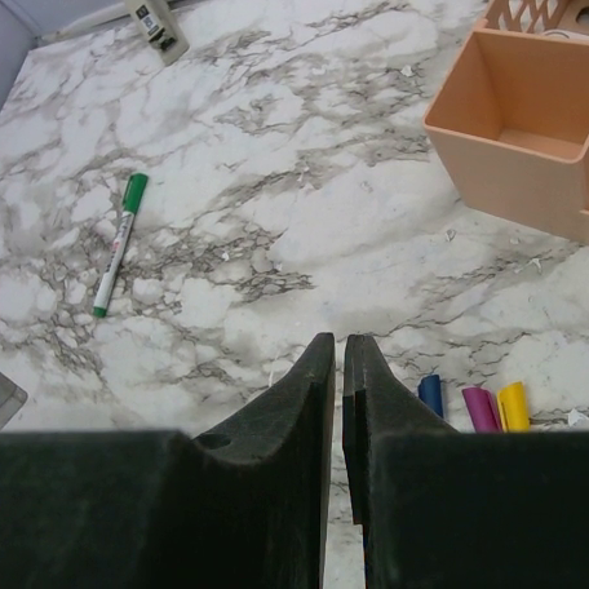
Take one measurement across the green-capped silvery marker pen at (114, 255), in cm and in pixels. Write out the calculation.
Actual span ≈ 13.9 cm
Edges: (96, 316), (139, 174)
Span in the image = √((139 - 96)² + (316 - 174)²) = 148 px
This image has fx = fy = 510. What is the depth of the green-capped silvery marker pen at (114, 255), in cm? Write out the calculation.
Depth = focal length × actual span / span in the image = 510 × 13.9 / 148 = 47.9 cm
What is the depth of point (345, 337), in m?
0.34
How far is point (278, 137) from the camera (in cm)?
43.1
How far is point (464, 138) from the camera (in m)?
0.25
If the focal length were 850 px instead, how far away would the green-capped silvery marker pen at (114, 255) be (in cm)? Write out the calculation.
Depth = focal length × actual span / span in the image = 850 × 13.9 / 148 = 79.8 cm
